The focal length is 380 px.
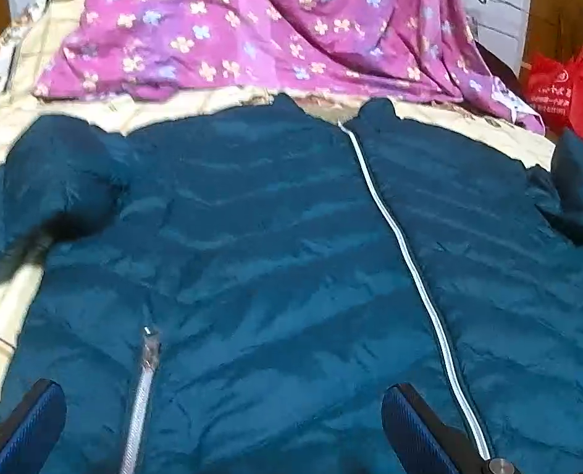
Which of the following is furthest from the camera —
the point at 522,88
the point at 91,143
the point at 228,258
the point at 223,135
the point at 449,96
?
the point at 522,88

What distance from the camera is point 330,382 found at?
18.1 centimetres

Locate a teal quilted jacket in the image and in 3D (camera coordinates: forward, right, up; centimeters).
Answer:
(266, 262), at (25.0, -1.6, -1.7)

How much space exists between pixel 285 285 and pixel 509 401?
15.4 centimetres

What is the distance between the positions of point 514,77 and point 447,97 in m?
0.437

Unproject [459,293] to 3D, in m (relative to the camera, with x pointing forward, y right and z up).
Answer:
(0.250, 0.120, -0.036)

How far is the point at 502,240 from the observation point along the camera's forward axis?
1.040 feet

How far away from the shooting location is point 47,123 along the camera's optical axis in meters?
0.313

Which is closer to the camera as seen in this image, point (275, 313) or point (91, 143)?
point (275, 313)

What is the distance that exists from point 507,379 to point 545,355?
1.74 inches

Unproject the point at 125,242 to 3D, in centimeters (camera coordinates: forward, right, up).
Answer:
(25.6, -11.9, -0.2)

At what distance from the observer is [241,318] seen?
20.9 centimetres

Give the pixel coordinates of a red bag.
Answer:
(569,89)

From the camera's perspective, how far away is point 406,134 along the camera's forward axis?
1.554 feet

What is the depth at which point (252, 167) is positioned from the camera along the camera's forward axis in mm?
369

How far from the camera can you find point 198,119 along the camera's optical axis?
1.445 ft

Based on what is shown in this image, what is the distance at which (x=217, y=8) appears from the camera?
2.334 ft

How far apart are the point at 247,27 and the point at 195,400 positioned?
2.675ft

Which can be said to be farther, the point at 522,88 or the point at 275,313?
the point at 522,88
